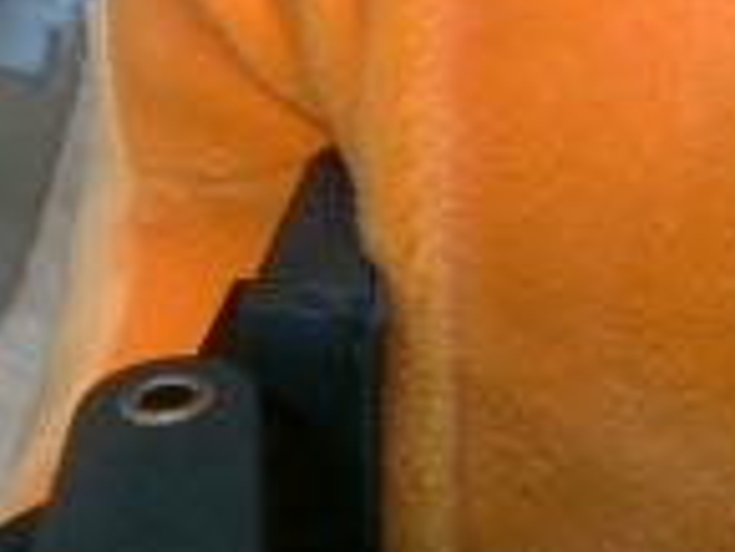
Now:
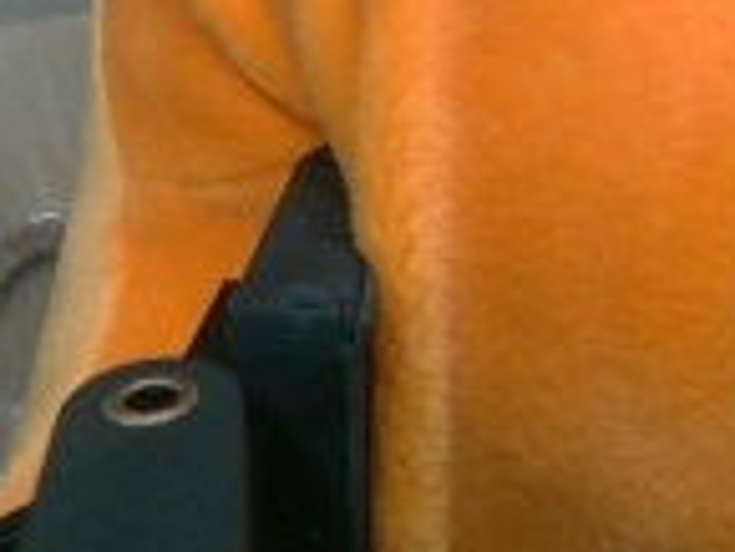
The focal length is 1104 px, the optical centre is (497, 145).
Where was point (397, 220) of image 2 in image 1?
moved
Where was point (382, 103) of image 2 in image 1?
moved
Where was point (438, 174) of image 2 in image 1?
moved
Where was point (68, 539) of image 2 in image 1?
on the gripper
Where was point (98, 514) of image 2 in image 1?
on the gripper
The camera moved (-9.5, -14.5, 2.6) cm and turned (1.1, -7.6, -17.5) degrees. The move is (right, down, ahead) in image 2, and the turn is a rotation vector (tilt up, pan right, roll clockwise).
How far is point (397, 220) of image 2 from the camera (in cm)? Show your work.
In image 1: it moved, so can't triangulate
Estimated depth: about 8.0 cm
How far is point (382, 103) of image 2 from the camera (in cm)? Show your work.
In image 1: it moved, so can't triangulate
Estimated depth: about 8.2 cm
